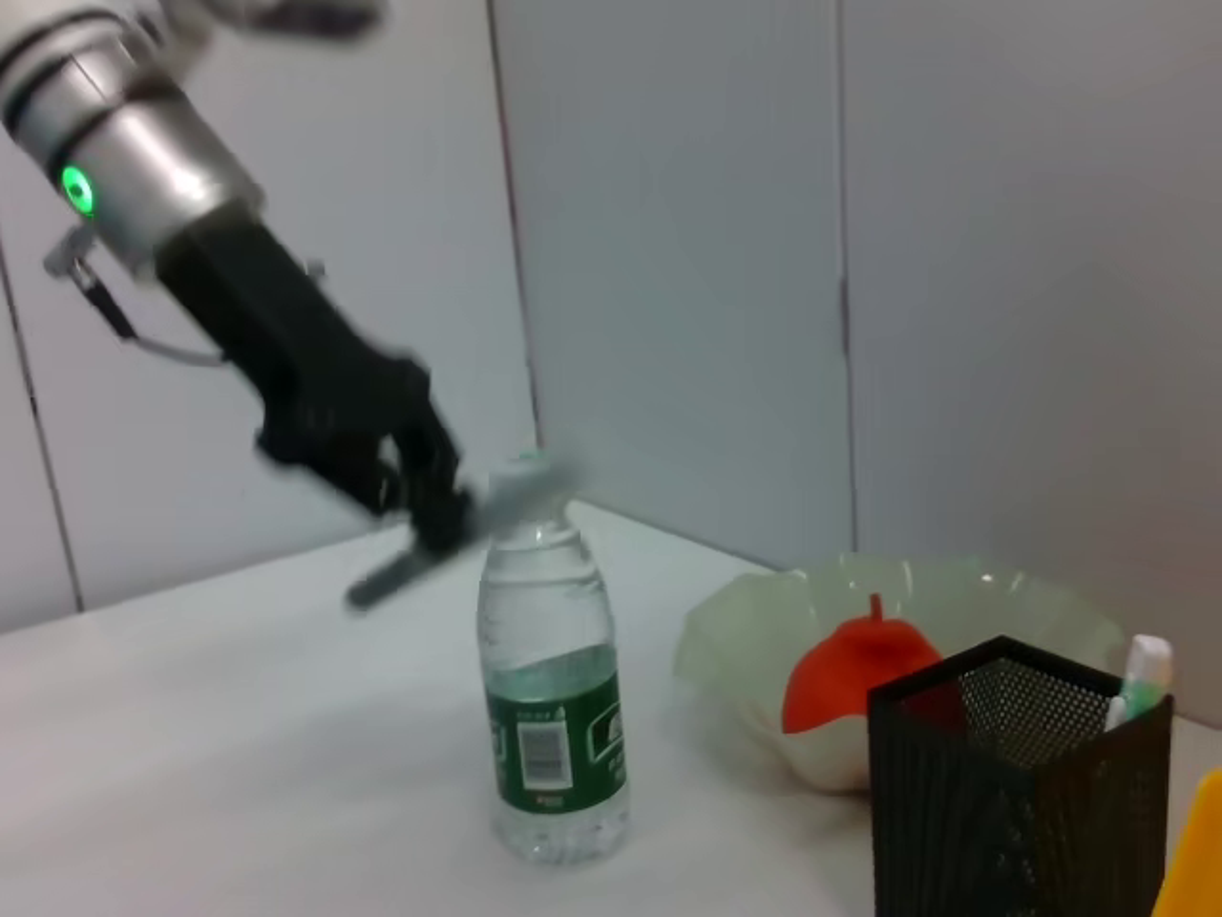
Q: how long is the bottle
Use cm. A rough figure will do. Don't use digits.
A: Fifteen centimetres
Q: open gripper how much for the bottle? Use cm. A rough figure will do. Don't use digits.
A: Six centimetres
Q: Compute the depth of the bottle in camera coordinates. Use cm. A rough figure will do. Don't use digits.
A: Forty-nine centimetres
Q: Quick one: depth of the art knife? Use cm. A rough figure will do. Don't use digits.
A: Fifty centimetres
